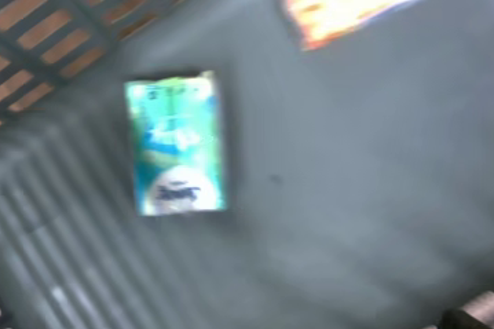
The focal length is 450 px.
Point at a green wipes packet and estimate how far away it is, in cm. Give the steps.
Location: (174, 103)
Endpoints: (171, 77), (182, 212)
Size in the image = √((182 − 171)² + (212 − 77)²) = 135 px
Physical size ≈ 7.3 cm
Depth = focal length × physical size / size in the image = 450 × 7.3 / 135 = 24.3 cm
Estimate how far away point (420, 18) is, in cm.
25.9
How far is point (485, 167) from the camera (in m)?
0.261
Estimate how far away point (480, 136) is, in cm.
26.1
